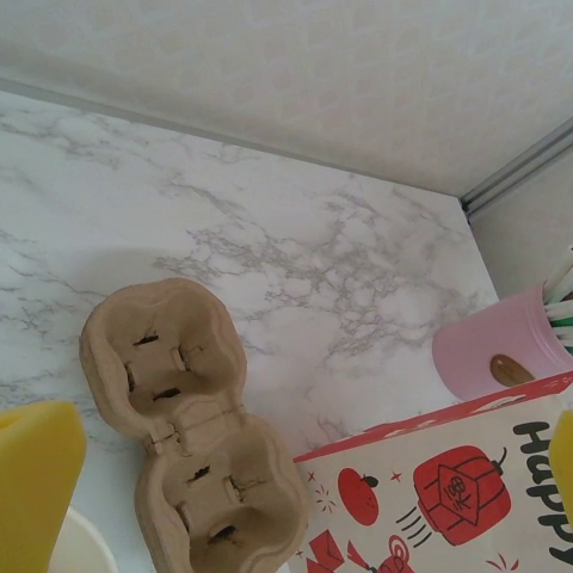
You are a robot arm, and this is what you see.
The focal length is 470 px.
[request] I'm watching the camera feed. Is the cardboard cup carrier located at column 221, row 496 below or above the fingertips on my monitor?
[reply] below
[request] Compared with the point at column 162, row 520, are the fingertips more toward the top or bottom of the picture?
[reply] top
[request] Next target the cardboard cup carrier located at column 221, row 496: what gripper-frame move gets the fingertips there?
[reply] 7.2 cm to the left, 23.3 cm down, 15.2 cm forward
